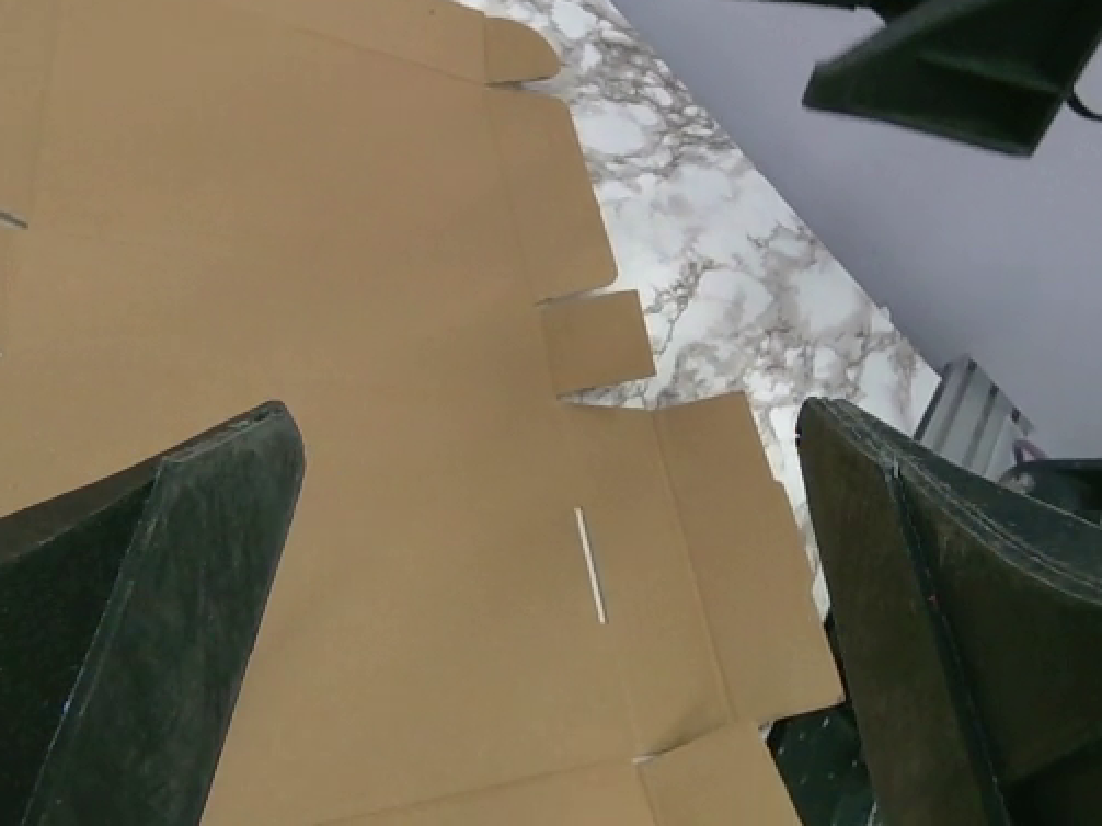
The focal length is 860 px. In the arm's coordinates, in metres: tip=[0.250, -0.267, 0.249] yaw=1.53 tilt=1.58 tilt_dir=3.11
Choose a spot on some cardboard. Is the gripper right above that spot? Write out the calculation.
Cardboard: at (279, 185)
Where the gripper would land: (207, 732)
Offset right in the image: about -0.037 m (measured parallel to the ground, though from here the point appears right of the landing spot)
Offset up in the image: about 0.258 m
Image right, in the arm's axes = (cos(yaw), sin(yaw)) = (cos(1.53), sin(1.53)) = (0.041, 0.999)
Image up, in the arm's axes = (-sin(yaw), cos(yaw)) = (-0.999, 0.041)
Move = offset right * image right + offset up * image up = -0.037 * (0.041, 0.999) + 0.258 * (-0.999, 0.041) = (-0.259, -0.026) m
Goal = tip + move = (0.250, -0.267) + (-0.259, -0.026) = (-0.009, -0.293) m
Length of the move = sqrt((-0.259)^2 + (-0.026)^2) = 0.260 m
Lined up (within 0.02 m)? 0.260 >= 0.02, so no
